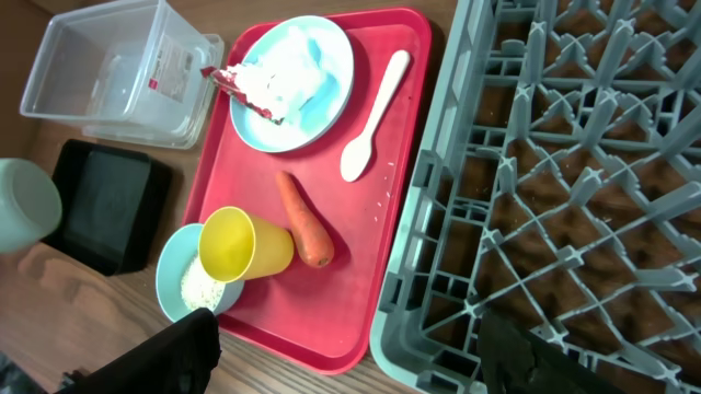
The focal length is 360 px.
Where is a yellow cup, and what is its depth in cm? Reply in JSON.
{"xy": [230, 247], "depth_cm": 37.9}
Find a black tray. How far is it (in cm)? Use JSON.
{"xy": [113, 182], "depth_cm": 60.2}
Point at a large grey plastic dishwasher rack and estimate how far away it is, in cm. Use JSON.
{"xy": [605, 99], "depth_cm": 22.7}
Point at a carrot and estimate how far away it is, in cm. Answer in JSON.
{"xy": [312, 240], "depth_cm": 37.3}
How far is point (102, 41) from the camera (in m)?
0.643
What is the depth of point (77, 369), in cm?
54.6
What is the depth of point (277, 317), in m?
0.405
